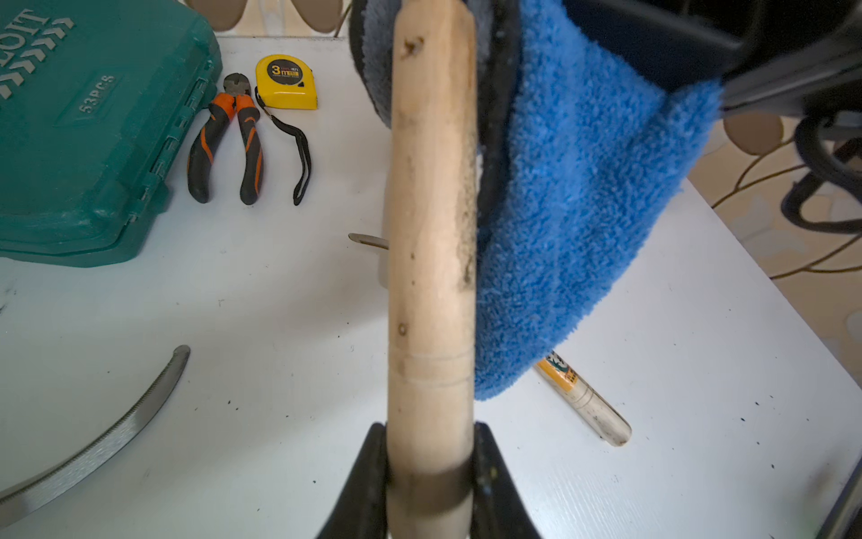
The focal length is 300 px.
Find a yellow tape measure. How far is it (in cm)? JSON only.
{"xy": [285, 79], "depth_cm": 31.7}
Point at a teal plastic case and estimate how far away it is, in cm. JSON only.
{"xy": [112, 68], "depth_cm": 23.4}
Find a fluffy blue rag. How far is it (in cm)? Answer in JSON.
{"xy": [606, 139], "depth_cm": 8.9}
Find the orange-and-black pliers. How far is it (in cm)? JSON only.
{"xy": [235, 102], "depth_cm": 30.1}
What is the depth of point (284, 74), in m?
0.318
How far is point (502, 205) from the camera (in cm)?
8.7
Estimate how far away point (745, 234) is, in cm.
50.2
